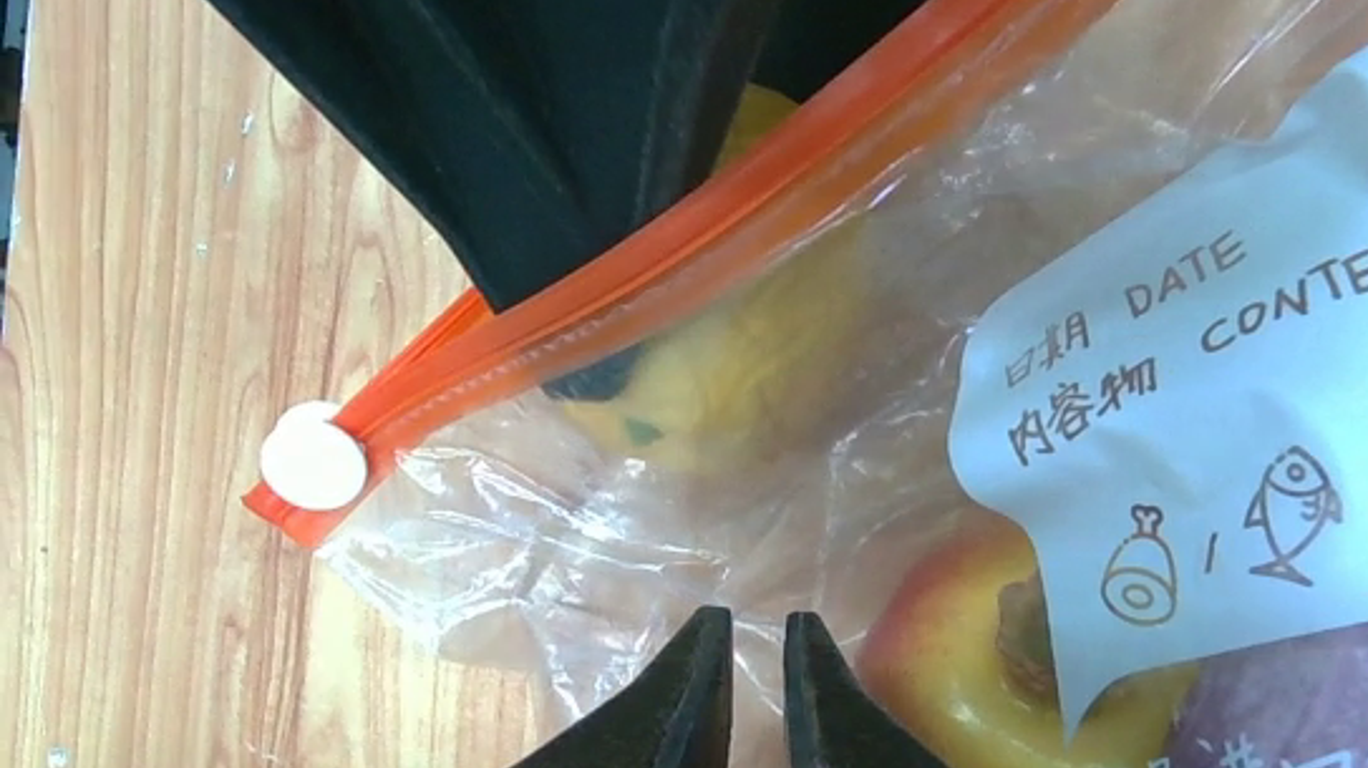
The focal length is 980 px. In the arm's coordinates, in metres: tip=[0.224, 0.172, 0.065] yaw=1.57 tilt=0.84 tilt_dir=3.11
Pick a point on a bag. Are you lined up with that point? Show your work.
Bag: at (1066, 169)
Where the gripper would land if it went straight down: (758, 606)
Gap right in the picture ≈ 0.039 m
Gap up in the picture ≈ 0.062 m
Picture right, in the arm's axes = (cos(yaw), sin(yaw)) = (cos(1.57), sin(1.57)) = (0.001, 1.000)
Picture up, in the arm's axes = (-sin(yaw), cos(yaw)) = (-1.000, 0.001)
Move = gap right · picture right + gap up · picture up = 0.039 · (0.001, 1.000) + 0.062 · (-1.000, 0.001) = (-0.062, 0.039) m
New position = tip + move = (0.224, 0.172) + (-0.062, 0.039) = (0.162, 0.211) m
Length of the move = √((-0.062)² + 0.039²) = 0.073 m
Lined up (within 0.02 m)? 0.073 ≥ 0.02, so no
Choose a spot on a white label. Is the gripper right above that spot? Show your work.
White label: at (1301, 401)
Where the gripper would land if it went straight down: (758, 606)
Gap right in the picture ≈ 0.052 m
Gap up in the picture ≈ 0.031 m
Picture right, in the arm's axes = (cos(yaw), sin(yaw)) = (cos(1.57), sin(1.57)) = (0.001, 1.000)
Picture up, in the arm's axes = (-sin(yaw), cos(yaw)) = (-1.000, 0.001)
Move = gap right · picture right + gap up · picture up = 0.052 · (0.001, 1.000) + 0.031 · (-1.000, 0.001) = (-0.031, 0.052) m
New position = tip + move = (0.224, 0.172) + (-0.031, 0.052) = (0.193, 0.224) m
Length of the move = √((-0.031)² + 0.052²) = 0.061 m
Lined up (within 0.02 m)? 0.061 ≥ 0.02, so no
